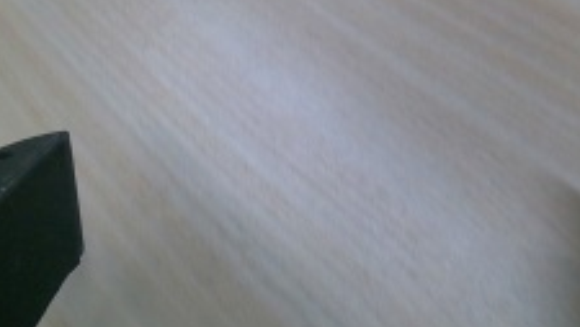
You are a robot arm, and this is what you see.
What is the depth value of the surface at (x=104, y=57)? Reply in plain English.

Somewhere near 14.5 cm.

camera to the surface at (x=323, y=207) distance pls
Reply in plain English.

About 12.6 cm.

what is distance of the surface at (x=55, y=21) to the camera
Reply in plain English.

15.0 cm, roughly.

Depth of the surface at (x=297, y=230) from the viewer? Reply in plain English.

Maybe 12.5 cm.

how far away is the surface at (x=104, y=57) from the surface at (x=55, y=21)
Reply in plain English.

I get 2.0 cm.

